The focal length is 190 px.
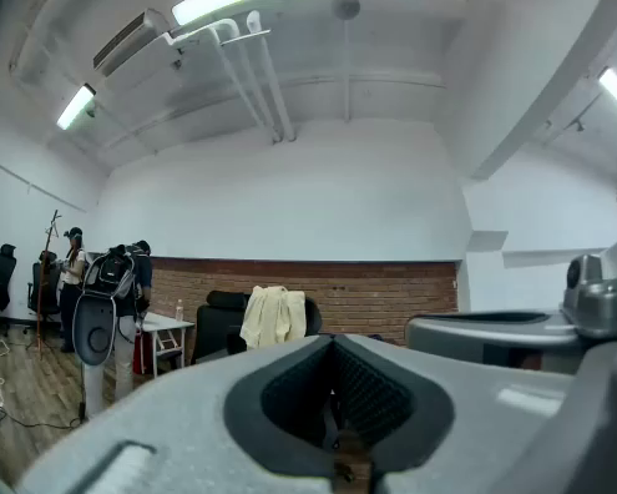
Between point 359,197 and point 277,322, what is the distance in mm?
1434

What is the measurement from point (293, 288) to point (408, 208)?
1317 millimetres

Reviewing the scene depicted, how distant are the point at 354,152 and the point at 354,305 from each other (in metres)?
1.559

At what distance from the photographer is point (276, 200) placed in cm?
187.2

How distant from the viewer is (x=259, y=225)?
6.035 ft

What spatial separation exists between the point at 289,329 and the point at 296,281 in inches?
43.75

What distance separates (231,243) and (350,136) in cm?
174.0

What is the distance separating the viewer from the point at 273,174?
6.431ft

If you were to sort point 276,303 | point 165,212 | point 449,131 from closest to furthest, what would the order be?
point 276,303 → point 449,131 → point 165,212

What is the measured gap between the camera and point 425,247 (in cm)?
147.5

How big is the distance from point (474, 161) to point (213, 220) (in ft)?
8.667

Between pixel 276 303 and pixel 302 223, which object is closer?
pixel 276 303

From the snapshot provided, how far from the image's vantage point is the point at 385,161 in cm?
175.5

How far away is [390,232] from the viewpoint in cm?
157.2

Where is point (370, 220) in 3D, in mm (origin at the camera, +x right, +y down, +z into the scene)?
(564, -248, 1635)

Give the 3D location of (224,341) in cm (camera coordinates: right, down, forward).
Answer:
(-76.3, 83.4, 154.4)

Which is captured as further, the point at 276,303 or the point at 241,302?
the point at 241,302

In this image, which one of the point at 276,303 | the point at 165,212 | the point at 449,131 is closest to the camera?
the point at 276,303

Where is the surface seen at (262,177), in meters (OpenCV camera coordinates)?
(-0.510, -0.748, 1.977)

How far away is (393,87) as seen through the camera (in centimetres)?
151.5

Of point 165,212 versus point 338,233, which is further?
point 165,212

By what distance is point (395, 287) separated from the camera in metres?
1.555

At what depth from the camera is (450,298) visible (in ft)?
4.662
